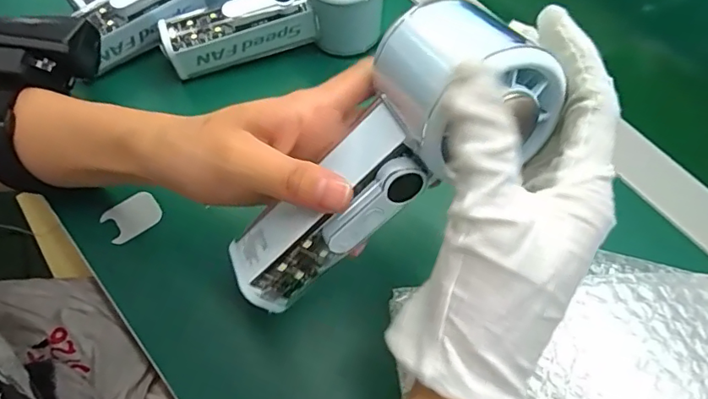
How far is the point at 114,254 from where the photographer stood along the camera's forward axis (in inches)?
11.88

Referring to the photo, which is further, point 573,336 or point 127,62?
point 127,62

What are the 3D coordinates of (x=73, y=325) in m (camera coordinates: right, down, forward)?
(-0.236, 0.105, 0.414)

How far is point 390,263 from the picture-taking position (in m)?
0.314

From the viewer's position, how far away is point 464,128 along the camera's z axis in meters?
0.169

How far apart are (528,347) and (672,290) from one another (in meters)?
0.159

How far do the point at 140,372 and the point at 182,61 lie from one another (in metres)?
0.271

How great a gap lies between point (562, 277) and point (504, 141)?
0.159 ft

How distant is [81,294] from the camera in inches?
17.85

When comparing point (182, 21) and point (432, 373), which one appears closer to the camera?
point (432, 373)

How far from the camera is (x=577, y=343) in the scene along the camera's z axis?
0.271 metres

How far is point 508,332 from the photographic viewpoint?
6.71 inches

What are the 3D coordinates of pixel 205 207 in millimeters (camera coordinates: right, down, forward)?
(-95, 5, 320)

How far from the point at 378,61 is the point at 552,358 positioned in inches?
6.93

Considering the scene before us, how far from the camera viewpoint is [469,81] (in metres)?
0.166

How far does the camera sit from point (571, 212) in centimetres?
17.5

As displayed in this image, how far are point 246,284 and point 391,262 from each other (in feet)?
0.372

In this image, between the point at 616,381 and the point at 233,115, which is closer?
the point at 233,115

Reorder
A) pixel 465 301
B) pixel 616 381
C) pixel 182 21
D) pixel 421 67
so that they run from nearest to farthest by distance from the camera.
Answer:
pixel 465 301, pixel 421 67, pixel 616 381, pixel 182 21

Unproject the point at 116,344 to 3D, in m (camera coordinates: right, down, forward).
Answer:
(-0.206, 0.125, 0.427)

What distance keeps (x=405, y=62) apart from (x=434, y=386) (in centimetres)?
12.5

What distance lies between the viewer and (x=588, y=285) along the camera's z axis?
28.6 centimetres

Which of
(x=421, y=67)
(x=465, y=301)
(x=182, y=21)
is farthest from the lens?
(x=182, y=21)
